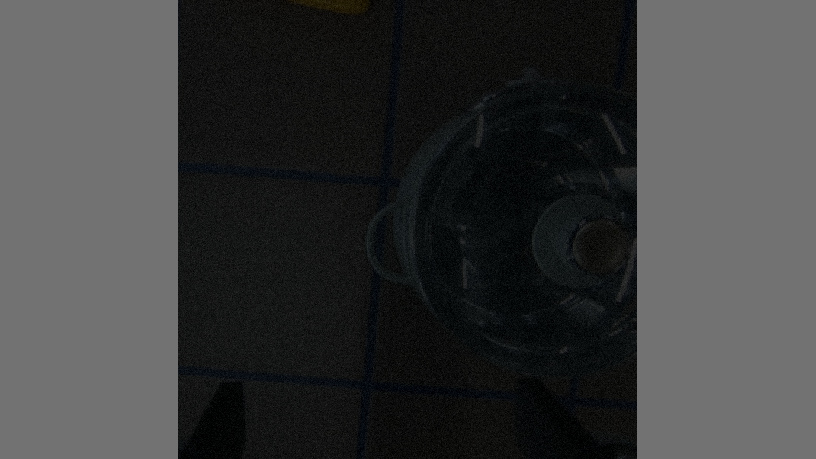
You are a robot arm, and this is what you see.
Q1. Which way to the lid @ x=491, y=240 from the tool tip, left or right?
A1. right

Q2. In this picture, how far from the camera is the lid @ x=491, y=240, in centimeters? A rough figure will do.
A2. 45 centimeters

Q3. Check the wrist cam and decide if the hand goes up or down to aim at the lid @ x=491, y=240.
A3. up

